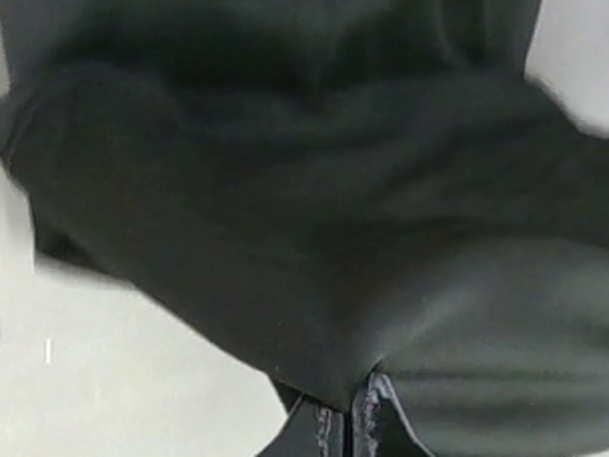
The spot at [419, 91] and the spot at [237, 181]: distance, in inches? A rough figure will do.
approximately 4 inches
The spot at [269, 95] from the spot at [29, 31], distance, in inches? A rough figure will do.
approximately 3 inches
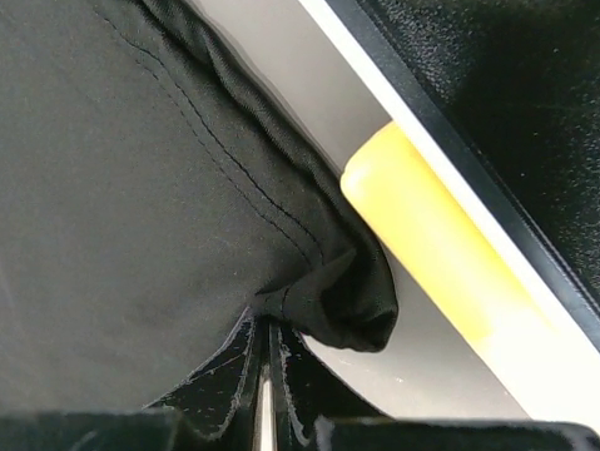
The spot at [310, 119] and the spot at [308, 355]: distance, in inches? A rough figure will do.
approximately 2 inches
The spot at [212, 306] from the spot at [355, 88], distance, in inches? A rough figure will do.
approximately 4 inches
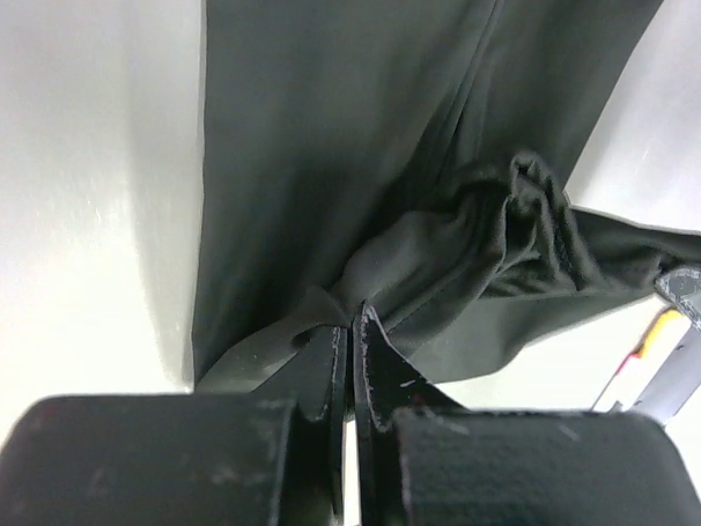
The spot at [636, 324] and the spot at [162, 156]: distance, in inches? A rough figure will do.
approximately 18 inches
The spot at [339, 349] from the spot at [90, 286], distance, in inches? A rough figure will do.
approximately 5 inches
